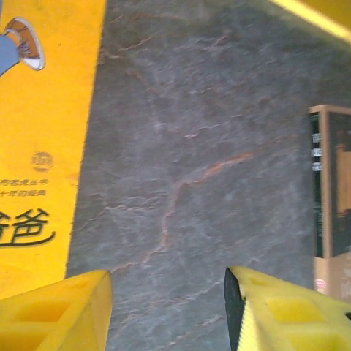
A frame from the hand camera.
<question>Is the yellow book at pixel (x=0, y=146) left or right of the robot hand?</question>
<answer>Should be left.</answer>
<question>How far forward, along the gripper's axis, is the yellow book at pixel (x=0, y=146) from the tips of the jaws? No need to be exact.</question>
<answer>The yellow book at pixel (x=0, y=146): 5 cm.</answer>
